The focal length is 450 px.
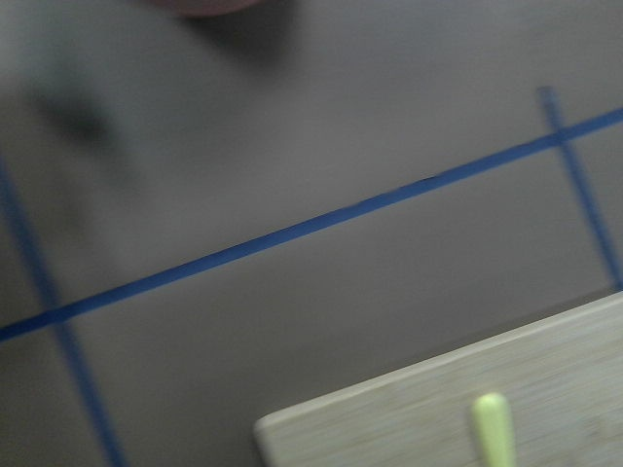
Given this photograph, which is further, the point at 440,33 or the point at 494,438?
the point at 440,33

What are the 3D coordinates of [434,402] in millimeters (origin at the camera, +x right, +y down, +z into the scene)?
(87, 118, 323)

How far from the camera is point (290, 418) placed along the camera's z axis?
1.058 feet

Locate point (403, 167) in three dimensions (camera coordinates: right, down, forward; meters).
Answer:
(0.069, -0.052, 0.341)

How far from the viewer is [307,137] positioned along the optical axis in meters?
0.341

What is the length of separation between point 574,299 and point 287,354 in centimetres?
22.0

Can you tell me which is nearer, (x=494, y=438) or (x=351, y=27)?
(x=494, y=438)

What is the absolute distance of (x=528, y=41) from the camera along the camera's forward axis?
0.343m

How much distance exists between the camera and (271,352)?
0.339 meters

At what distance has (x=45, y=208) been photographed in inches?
13.29

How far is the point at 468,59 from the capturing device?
0.342 metres

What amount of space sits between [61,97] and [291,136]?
0.174m

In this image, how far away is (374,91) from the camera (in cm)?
34.2

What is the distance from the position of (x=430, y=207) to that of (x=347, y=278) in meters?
0.083

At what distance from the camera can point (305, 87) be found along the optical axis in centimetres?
34.1

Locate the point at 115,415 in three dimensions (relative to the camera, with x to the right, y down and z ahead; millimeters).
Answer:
(-147, 134, 337)

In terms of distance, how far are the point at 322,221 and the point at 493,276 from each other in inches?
5.32

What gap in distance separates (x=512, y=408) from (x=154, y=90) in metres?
0.349

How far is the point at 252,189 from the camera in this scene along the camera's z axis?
1.115ft

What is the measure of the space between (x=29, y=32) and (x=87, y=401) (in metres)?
0.280
